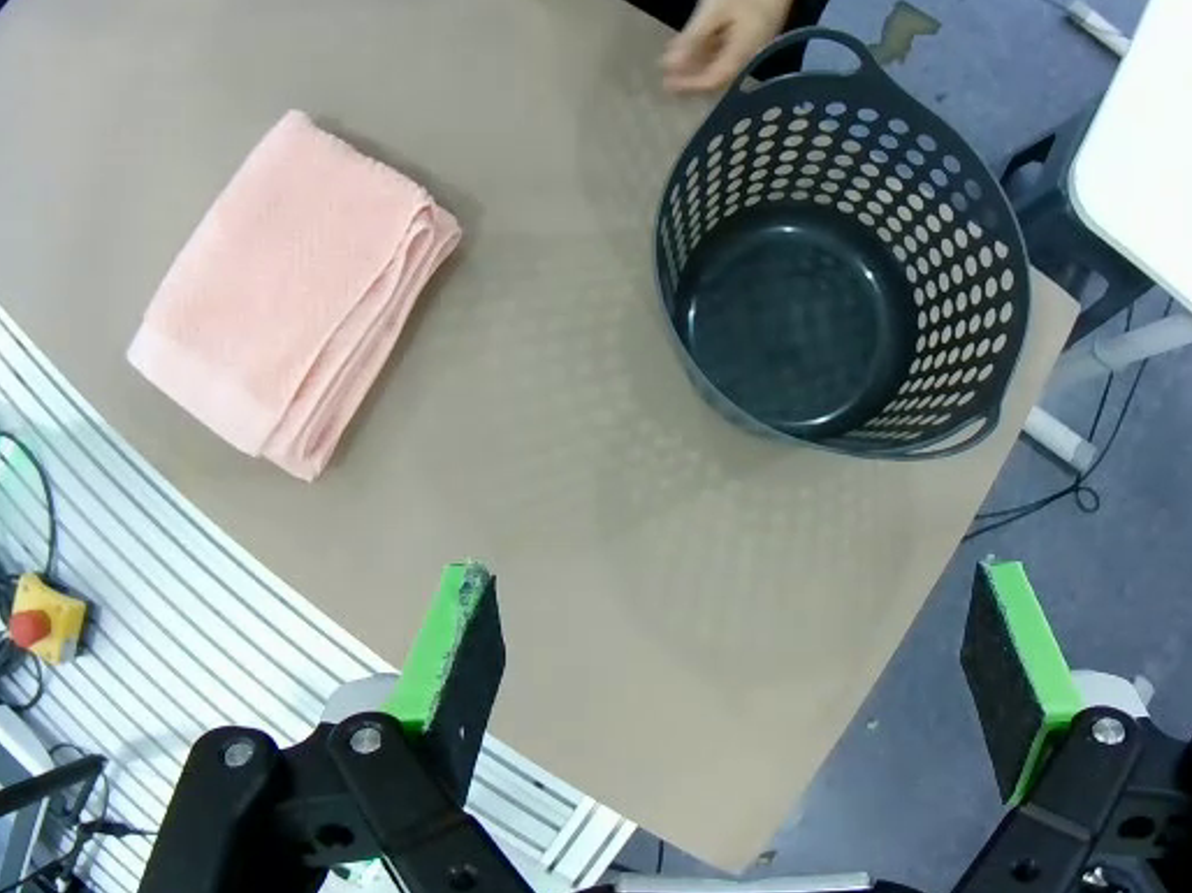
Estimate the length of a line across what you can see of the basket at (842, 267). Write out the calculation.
Real span ≈ 26.0 cm
Opposite edges: (694, 137), (996, 419)
Span in pixels = √((996 - 694)² + (419 - 137)²) = 413 px
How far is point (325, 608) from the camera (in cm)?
62.6
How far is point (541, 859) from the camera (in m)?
0.730
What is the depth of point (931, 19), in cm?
179.9
